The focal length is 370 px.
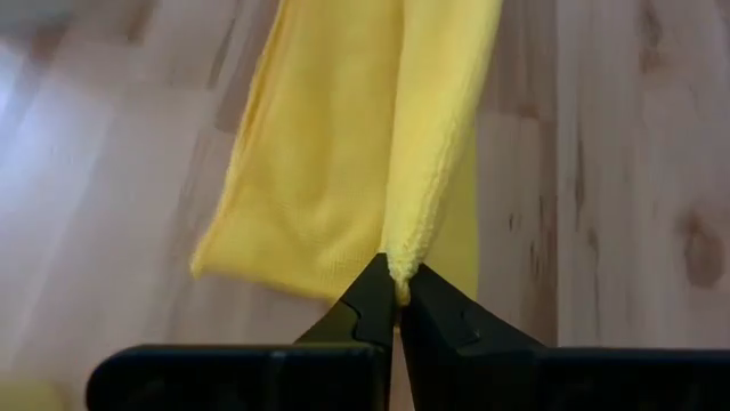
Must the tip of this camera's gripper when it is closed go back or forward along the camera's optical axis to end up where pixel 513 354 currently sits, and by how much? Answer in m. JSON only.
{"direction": "back", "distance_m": 0.069}

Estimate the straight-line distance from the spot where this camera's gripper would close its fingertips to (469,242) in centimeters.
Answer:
6.8

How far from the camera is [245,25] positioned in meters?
0.20

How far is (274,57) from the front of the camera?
19.3 cm

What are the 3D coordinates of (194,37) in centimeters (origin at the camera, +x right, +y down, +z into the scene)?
(-9.6, -9.5, 20.2)

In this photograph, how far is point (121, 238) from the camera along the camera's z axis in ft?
0.55

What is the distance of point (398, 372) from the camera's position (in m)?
0.15

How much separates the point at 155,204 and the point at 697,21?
307 millimetres

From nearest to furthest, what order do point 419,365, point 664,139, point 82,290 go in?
point 419,365
point 82,290
point 664,139

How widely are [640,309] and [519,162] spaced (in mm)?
84

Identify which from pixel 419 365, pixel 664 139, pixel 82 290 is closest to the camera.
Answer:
pixel 419 365

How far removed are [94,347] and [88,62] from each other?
0.15 metres

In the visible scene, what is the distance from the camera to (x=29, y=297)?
0.16m

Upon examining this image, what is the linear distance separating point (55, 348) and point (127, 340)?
30mm

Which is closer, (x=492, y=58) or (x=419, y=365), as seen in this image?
(x=419, y=365)

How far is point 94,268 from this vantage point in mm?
165

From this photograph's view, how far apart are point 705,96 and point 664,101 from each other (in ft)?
0.07

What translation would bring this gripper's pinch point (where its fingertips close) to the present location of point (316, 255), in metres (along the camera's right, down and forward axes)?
(-0.033, 0.001, 0.053)

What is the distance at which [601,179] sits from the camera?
0.587ft

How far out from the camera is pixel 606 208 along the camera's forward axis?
0.17 m

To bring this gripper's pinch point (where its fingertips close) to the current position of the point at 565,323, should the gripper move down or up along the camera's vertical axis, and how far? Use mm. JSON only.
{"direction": "down", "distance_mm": 31}

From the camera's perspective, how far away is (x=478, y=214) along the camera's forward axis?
0.569 feet

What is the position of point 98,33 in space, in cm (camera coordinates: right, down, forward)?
(-14.9, -9.7, 20.2)

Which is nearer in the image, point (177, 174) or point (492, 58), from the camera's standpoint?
point (177, 174)

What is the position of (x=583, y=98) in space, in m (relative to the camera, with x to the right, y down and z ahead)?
(0.113, -0.058, 0.192)

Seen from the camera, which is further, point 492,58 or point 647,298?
point 492,58
